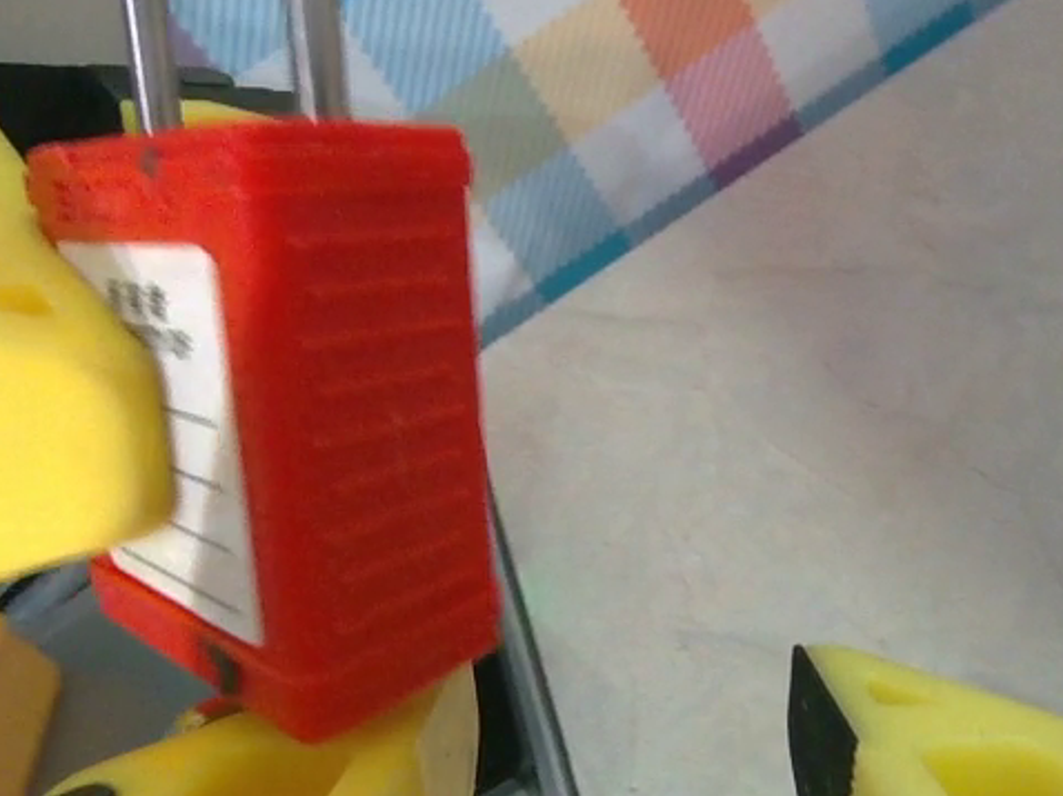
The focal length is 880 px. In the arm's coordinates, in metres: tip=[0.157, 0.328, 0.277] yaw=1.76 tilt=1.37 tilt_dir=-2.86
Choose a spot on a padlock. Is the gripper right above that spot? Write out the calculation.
Padlock: at (285, 259)
Where the gripper would land: (632, 692)
Error right in the picture: about 0.004 m
Error up in the picture: about -0.001 m
Picture right, in the arm's axes = (cos(yaw), sin(yaw)) = (cos(1.76), sin(1.76)) = (-0.188, 0.982)
Picture up, in the arm's axes = (-sin(yaw), cos(yaw)) = (-0.982, -0.188)
Move = error right * picture right + error up * picture up = 0.004 * (-0.188, 0.982) + (-0.001) * (-0.982, -0.188) = (0.000, 0.004) m
Target = tip + move = (0.157, 0.328) + (0.000, 0.004) = (0.157, 0.332) m
Distance to move = sqrt(0.000^2 + 0.004^2) = 0.004 m
Lined up (within 0.02 m)? 0.004 < 0.02, so yes
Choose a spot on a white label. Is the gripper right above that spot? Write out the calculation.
White label: at (163, 287)
Where the gripper would land: (632, 692)
Error right in the picture: about -0.009 m
Error up in the picture: about 0.004 m
Picture right, in the arm's axes = (cos(yaw), sin(yaw)) = (cos(1.76), sin(1.76)) = (-0.188, 0.982)
Picture up, in the arm's axes = (-sin(yaw), cos(yaw)) = (-0.982, -0.188)
Move = error right * picture right + error up * picture up = -0.009 * (-0.188, 0.982) + 0.004 * (-0.982, -0.188) = (-0.002, -0.010) m
Target = tip + move = (0.157, 0.328) + (-0.002, -0.010) = (0.155, 0.318) m
Distance to move = sqrt((-0.002)^2 + (-0.010)^2) = 0.010 m
Lined up (within 0.02 m)? 0.010 < 0.02, so yes
